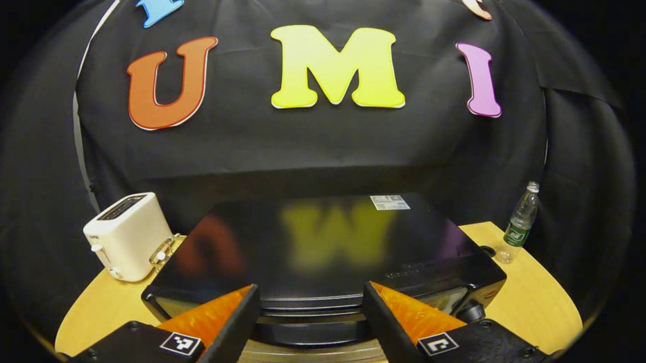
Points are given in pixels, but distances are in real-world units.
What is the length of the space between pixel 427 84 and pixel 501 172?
1.326ft

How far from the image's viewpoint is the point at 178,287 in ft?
0.418

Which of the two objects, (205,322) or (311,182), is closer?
(205,322)

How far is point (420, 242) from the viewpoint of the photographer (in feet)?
0.629

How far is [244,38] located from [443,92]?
1.801 ft

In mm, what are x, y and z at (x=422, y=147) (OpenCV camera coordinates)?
(259, -104, 536)

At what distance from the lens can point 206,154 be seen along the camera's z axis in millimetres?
489

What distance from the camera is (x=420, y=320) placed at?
8.2cm

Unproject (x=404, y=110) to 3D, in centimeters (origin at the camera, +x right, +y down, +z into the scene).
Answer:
(20.6, -20.8, 51.2)

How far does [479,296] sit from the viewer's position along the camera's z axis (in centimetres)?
12.9

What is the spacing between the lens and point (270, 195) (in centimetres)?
52.5

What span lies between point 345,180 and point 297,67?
33.9cm

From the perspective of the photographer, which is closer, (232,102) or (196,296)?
(196,296)

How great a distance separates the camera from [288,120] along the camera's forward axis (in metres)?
0.495

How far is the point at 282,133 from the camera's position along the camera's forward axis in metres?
0.499

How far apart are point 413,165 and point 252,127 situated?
41.2cm

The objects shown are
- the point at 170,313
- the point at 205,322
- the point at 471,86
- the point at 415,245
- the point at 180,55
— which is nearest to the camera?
the point at 205,322

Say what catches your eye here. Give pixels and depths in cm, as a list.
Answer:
- oven [325, 257]: 17.6 cm
